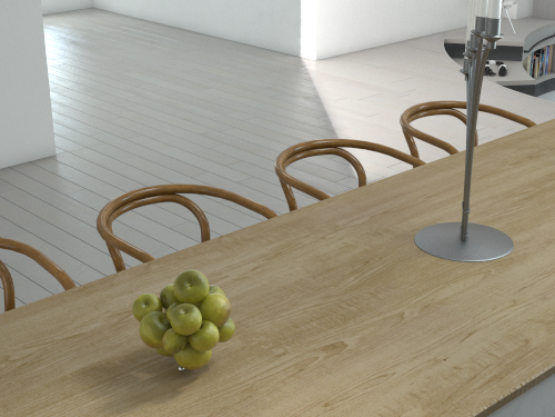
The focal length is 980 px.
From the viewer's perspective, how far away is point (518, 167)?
322 centimetres

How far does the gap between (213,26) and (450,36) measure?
7.04 ft

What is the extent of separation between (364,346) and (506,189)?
1087 millimetres

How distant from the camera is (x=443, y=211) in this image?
286cm

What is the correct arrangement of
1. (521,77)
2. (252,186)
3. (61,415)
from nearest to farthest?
(61,415)
(252,186)
(521,77)

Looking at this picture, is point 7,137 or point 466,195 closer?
point 466,195

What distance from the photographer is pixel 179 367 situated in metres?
2.05

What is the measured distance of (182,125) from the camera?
643cm

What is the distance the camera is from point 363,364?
207 centimetres

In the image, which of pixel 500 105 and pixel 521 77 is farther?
pixel 521 77

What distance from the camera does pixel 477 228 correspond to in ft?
8.90

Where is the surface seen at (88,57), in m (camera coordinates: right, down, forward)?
(-1.58, -1.26, 8.26)

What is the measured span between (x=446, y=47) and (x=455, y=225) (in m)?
6.38

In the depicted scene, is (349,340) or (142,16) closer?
(349,340)

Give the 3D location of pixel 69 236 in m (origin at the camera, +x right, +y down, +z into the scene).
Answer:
(-1.00, 0.13, 4.74)

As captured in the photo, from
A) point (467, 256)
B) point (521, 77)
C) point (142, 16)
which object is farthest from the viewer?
point (142, 16)

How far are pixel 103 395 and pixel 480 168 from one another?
1678 mm

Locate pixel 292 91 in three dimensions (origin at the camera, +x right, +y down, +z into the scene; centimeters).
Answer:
(11, -85, 718)

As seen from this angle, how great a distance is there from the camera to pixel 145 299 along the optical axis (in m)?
2.04

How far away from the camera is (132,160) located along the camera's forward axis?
578cm

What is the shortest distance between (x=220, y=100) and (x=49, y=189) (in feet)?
6.38

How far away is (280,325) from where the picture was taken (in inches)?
88.0

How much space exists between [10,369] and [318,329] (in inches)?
26.4
